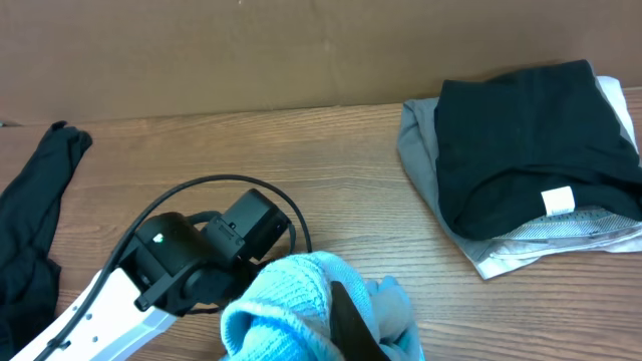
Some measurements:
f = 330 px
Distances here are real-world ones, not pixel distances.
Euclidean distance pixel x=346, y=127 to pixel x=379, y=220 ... 19.0cm
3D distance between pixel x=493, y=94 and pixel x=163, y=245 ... 40.5cm
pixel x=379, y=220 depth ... 52.7cm
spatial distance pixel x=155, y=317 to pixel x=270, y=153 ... 39.9cm
